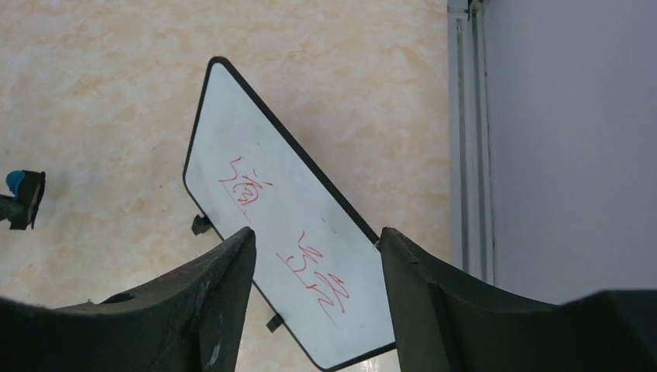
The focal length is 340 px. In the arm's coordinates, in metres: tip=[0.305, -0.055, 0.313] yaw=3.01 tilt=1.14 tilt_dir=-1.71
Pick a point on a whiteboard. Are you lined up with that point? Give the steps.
Whiteboard: pixel (259, 186)
Going straight down, the gripper lands at: (318, 258)
Error right in the image ≈ -0.059 m
Error up in the image ≈ 0.069 m
Image right, in the arm's axes = (cos(yaw), sin(yaw)) = (cos(3.01), sin(3.01)) = (-0.991, 0.131)
Image up, in the arm's axes = (-sin(yaw), cos(yaw)) = (-0.131, -0.991)
Move = error right · image right + error up · image up = -0.059 · (-0.991, 0.131) + 0.069 · (-0.131, -0.991) = (0.049, -0.076) m
New position = tip + move = (0.305, -0.055) + (0.049, -0.076) = (0.354, -0.131) m
Length of the move = √(0.049² + (-0.076)²) = 0.090 m
Lined up (within 0.02 m)? 0.090 ≥ 0.02, so no
